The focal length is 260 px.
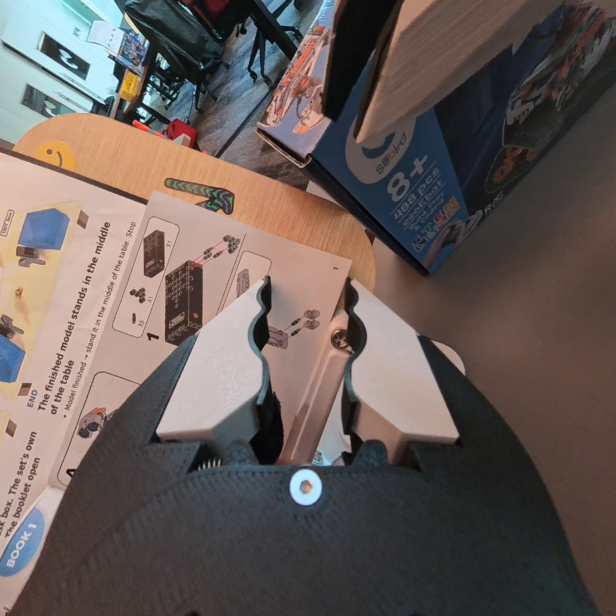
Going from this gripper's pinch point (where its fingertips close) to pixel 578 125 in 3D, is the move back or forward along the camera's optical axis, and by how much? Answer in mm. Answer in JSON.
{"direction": "forward", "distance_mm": 82}

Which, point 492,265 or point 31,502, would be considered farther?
point 492,265

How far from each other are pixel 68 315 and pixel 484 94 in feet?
0.914

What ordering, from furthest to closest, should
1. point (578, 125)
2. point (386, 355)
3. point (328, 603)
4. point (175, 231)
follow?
1. point (578, 125)
2. point (175, 231)
3. point (386, 355)
4. point (328, 603)

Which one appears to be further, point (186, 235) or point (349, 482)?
point (186, 235)

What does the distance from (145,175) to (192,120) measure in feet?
15.337

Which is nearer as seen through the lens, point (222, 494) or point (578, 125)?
point (222, 494)

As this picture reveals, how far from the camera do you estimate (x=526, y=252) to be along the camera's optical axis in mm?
240

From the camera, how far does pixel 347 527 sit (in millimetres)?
44

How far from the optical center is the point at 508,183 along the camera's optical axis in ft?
0.795

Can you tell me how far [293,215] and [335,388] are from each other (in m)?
0.105

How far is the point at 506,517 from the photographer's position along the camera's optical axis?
4.8 centimetres

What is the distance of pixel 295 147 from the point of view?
12.7 cm

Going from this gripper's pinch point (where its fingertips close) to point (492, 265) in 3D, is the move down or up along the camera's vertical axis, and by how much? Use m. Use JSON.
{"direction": "up", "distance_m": 0.027}

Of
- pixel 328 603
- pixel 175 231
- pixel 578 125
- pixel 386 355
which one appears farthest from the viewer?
pixel 578 125

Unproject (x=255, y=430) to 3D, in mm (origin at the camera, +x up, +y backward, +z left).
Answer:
(-35, -74, 15)

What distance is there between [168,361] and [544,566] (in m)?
0.096

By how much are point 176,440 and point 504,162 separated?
287 millimetres

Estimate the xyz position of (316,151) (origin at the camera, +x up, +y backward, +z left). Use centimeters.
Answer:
(7.4, -12.3, -0.4)

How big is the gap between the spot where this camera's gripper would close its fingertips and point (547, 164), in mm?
271

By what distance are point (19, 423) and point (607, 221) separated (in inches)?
17.34

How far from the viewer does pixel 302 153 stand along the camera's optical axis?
12.5 centimetres

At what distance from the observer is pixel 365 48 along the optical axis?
0.215 feet

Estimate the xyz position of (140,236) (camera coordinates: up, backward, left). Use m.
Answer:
(0.042, -0.153, 0.099)

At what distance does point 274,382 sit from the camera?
0.496ft

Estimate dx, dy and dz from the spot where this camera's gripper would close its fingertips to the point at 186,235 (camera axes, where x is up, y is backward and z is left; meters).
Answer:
(0.027, -0.001, 0.072)

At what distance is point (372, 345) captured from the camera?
0.288ft
